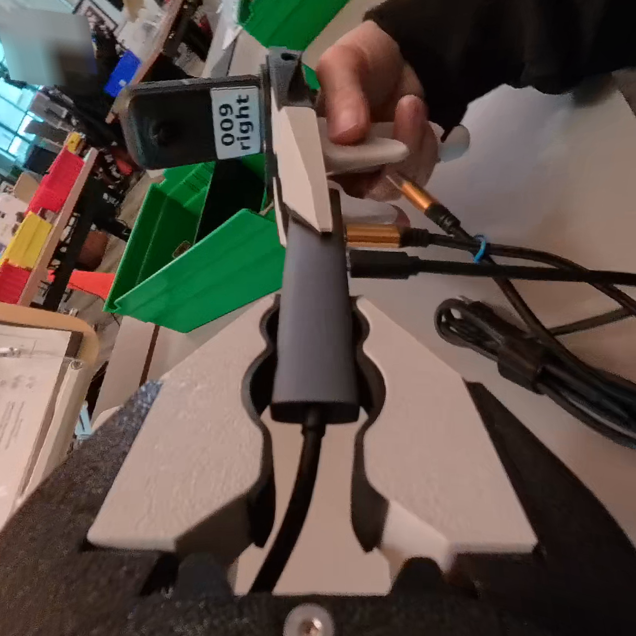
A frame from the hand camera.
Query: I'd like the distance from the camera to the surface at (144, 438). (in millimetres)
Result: 79
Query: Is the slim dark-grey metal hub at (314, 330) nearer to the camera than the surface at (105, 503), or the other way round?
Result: surface at (105, 503)
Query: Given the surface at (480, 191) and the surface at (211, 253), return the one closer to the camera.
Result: surface at (480, 191)
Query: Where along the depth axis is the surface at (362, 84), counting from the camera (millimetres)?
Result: 230
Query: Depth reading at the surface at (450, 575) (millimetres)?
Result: 61
